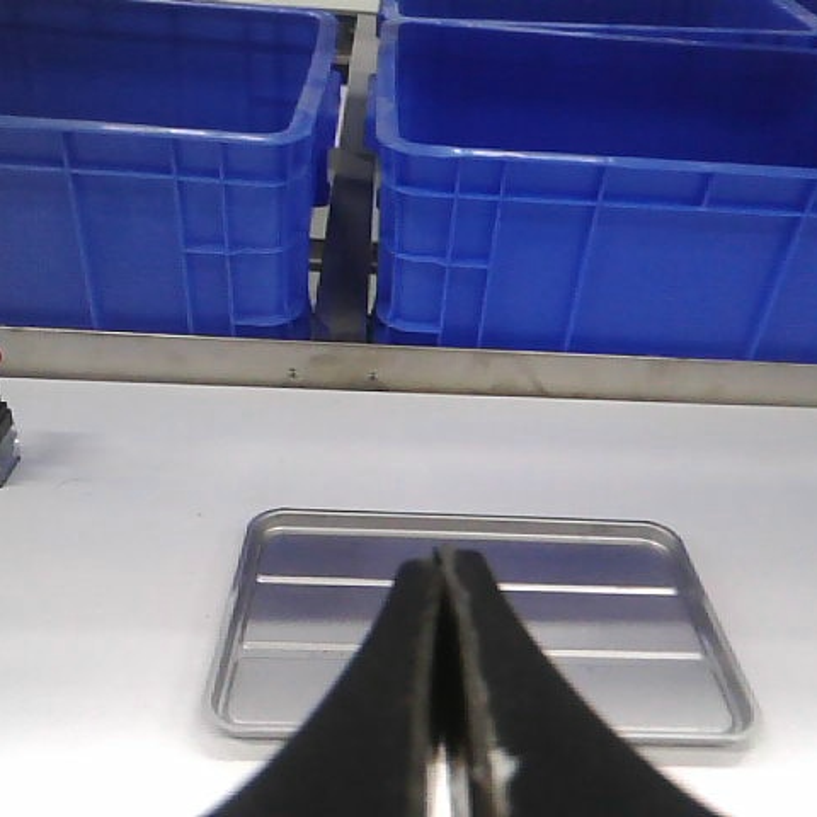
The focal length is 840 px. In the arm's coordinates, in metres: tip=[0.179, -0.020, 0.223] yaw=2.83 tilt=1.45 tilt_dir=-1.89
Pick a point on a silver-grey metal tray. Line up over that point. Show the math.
Silver-grey metal tray: pixel (608, 594)
Spot straight below the gripper: below the image
Gap right in the image ≈ 0.095 m
Gap up in the image ≈ 0.249 m
Image right, in the arm's axes = (cos(yaw), sin(yaw)) = (cos(2.83), sin(2.83)) = (-0.952, 0.307)
Image up, in the arm's axes = (-sin(yaw), cos(yaw)) = (-0.307, -0.952)
Move = gap right · image right + gap up · image up = 0.095 · (-0.952, 0.307) + 0.249 · (-0.307, -0.952) = (-0.167, -0.208) m
Goal = tip + move = (0.179, -0.020) + (-0.167, -0.208) = (0.012, -0.228) m
Length of the move = √((-0.167)² + (-0.208)²) = 0.267 m
Already lined up (within 0.02 m)? 0.267 ≥ 0.02, so no
